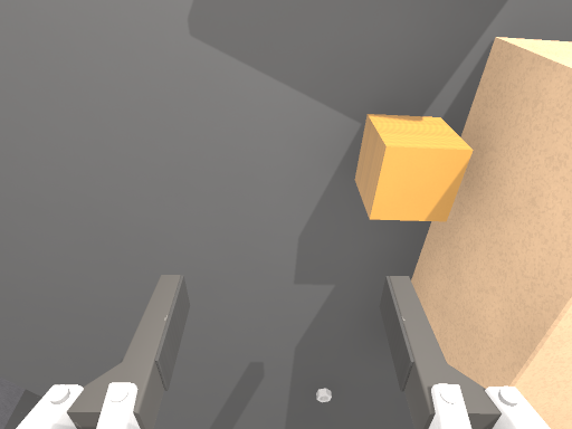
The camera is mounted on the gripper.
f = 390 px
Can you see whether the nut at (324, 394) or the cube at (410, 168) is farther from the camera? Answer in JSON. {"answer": "nut"}
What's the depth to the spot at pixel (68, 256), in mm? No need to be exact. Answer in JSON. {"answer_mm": 202}
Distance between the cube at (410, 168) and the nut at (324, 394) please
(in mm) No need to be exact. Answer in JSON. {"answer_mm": 201}
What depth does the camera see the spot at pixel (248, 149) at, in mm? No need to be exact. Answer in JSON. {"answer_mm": 171}
